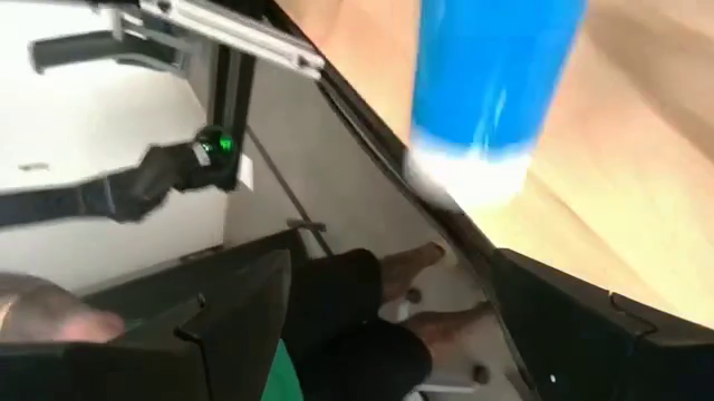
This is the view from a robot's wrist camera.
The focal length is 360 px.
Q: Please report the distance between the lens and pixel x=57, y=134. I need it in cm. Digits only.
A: 207.4
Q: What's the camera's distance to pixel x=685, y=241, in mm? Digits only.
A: 145
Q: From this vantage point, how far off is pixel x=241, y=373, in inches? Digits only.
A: 2.8
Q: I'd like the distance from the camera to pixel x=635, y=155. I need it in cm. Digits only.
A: 15.1
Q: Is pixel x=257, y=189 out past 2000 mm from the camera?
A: Yep.
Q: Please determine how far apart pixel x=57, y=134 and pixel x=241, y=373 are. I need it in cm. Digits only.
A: 268.6
